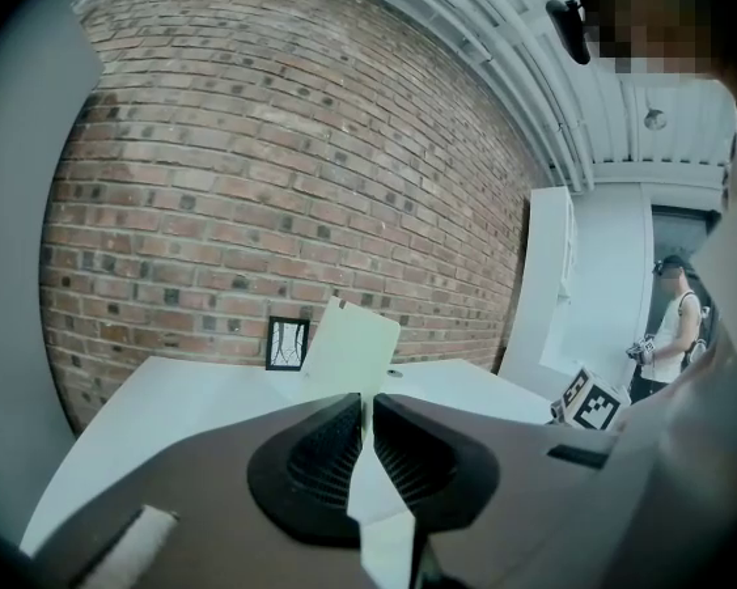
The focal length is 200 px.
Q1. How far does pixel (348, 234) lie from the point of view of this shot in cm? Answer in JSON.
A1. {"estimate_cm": 57.9}

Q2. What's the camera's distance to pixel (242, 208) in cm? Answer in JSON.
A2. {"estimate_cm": 42.5}

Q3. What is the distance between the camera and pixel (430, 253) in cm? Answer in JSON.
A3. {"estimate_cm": 75.4}

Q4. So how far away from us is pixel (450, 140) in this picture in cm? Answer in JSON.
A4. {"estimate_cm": 73.0}

